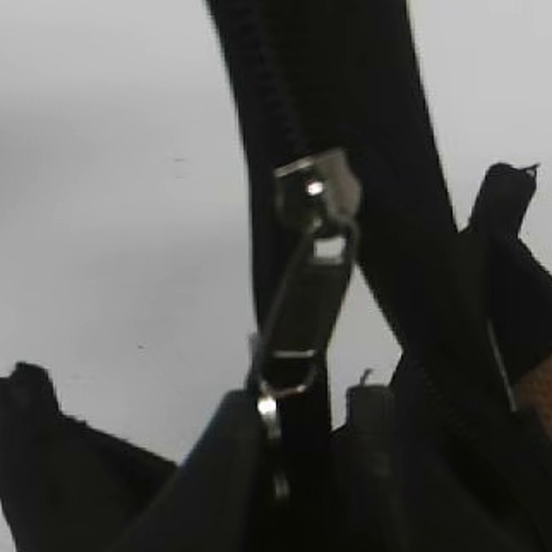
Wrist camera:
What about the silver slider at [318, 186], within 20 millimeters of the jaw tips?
no
